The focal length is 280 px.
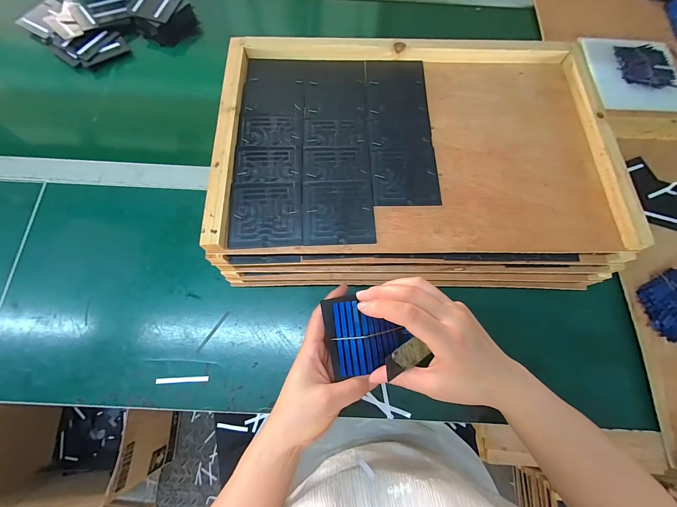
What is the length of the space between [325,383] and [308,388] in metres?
0.017

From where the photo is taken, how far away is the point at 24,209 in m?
0.417

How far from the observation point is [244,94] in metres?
0.373

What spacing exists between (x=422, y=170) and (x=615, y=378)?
368 millimetres

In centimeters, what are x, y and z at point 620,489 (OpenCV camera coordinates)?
(25.0, 21.0, 25.2)

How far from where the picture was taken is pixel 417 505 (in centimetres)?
23.4

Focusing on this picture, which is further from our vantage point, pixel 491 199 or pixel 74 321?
pixel 74 321

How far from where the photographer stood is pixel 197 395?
357 millimetres

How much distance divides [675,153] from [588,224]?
0.308 metres

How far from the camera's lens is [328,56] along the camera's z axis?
0.396 meters

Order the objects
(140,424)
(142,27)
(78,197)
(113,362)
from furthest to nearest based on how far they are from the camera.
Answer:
(140,424)
(142,27)
(78,197)
(113,362)

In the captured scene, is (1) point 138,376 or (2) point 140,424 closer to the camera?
(1) point 138,376

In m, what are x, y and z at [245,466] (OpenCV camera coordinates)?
(-0.089, 0.204, 0.273)

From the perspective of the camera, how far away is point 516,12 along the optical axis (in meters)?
0.546

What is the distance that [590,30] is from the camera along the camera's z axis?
0.564m

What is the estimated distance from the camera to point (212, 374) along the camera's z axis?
36.3cm

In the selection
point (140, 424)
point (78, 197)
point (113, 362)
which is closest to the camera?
point (113, 362)

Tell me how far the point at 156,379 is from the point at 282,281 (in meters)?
0.200

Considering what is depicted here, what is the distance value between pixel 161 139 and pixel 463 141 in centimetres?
60.5

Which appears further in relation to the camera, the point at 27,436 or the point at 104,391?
the point at 27,436

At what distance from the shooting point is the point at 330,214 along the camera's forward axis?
1.050 ft

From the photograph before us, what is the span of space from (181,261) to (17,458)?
3.104 feet

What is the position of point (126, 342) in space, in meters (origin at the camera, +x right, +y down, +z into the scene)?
(-0.279, 0.116, 0.374)
